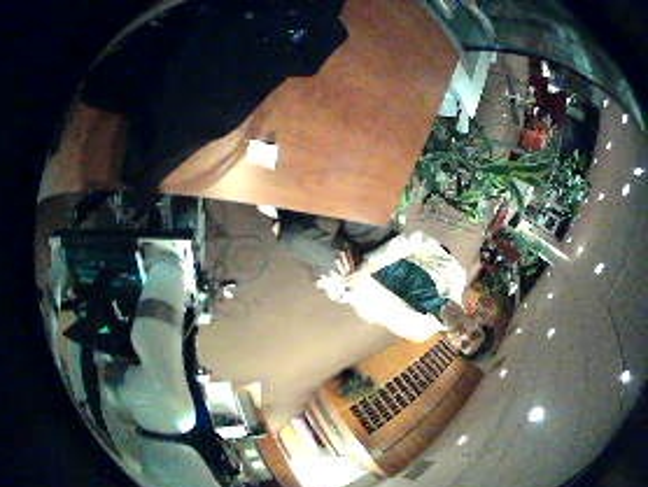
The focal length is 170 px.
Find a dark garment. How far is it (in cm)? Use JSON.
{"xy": [404, 276], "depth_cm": 82.7}
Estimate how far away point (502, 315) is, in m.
5.01
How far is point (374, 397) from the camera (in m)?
3.34
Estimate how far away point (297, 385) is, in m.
2.83
